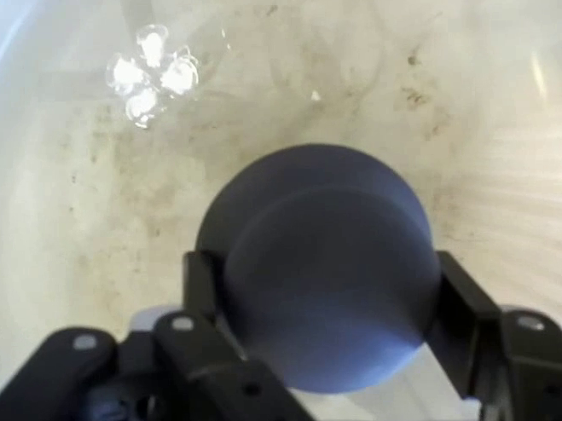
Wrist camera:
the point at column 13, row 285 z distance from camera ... 24.9 cm.
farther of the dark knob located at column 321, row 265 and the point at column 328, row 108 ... The point at column 328, row 108.
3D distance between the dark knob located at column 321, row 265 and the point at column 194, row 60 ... 12.9 cm.
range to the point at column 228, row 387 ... 9.6 cm.
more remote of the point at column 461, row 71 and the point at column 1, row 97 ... The point at column 461, row 71.
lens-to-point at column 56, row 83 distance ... 24.0 cm.
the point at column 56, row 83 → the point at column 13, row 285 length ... 8.5 cm.
